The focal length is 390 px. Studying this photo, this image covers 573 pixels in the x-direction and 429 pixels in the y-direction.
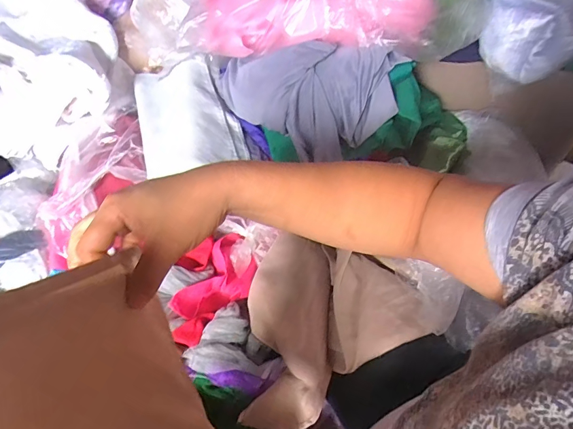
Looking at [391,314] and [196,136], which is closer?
[391,314]

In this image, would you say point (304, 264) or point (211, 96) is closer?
point (304, 264)

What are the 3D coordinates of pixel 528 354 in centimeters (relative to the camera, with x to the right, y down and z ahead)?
(14.1, 8.2, 22.7)

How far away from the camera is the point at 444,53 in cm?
63.5

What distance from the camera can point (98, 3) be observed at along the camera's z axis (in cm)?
101.1

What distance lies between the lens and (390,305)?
541 millimetres

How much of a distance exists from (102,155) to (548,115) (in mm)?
825

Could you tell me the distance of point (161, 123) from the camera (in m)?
0.699

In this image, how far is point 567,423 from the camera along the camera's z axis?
19.0cm

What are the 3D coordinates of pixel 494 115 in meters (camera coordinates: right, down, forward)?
(0.389, -0.185, 0.731)

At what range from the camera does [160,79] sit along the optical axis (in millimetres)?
782

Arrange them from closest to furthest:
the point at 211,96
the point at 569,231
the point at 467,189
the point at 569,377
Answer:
the point at 569,377 < the point at 569,231 < the point at 467,189 < the point at 211,96

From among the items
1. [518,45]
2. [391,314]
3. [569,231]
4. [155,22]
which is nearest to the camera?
[569,231]

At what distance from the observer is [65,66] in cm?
71.9

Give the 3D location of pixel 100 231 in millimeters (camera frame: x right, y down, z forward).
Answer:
(-134, 13, 282)

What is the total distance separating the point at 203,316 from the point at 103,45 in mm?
678

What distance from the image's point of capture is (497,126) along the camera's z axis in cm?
74.3

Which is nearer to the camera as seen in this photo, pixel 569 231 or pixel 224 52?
pixel 569 231

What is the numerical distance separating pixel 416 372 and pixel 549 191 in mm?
337

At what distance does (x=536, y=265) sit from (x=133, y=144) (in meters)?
0.646

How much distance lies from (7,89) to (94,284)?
0.714 metres

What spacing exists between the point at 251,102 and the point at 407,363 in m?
0.456

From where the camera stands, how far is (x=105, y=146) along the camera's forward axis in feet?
2.370
